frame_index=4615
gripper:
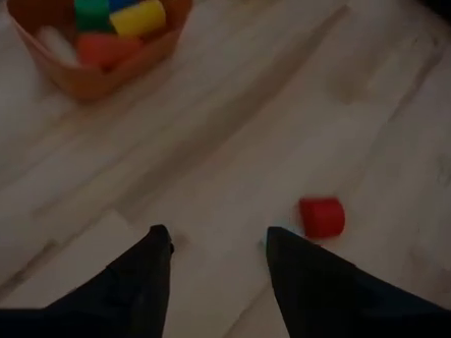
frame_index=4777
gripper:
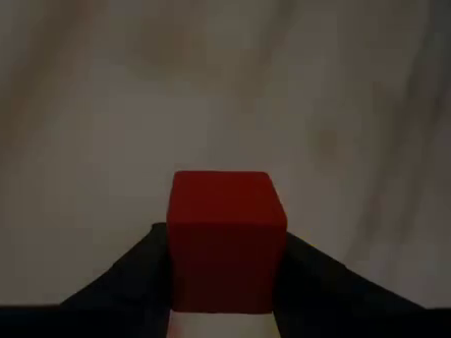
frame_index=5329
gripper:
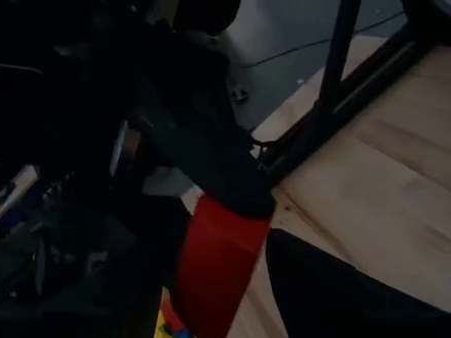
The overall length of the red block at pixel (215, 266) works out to 31mm.
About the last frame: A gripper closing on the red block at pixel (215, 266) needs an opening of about 18mm.
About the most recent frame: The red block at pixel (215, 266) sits 79mm from the camera.
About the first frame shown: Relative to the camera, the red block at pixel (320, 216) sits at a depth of 289mm.
